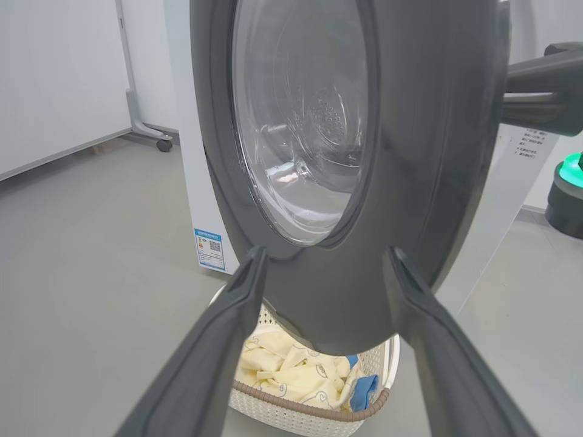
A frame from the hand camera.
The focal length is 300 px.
In this image, the depth of the basket at x=302, y=415 is roughly 37.7 cm.
The distance from the camera to the clothes at x=289, y=372 is 43.9 cm.
The spot at x=19, y=298 is at a depth of 66.0 cm.
Seen from the camera, the spot at x=28, y=115 lies further off than the spot at x=571, y=328 by about 28.7 cm.
Seen from the camera, the spot at x=129, y=122 lies at a depth of 128.5 cm.
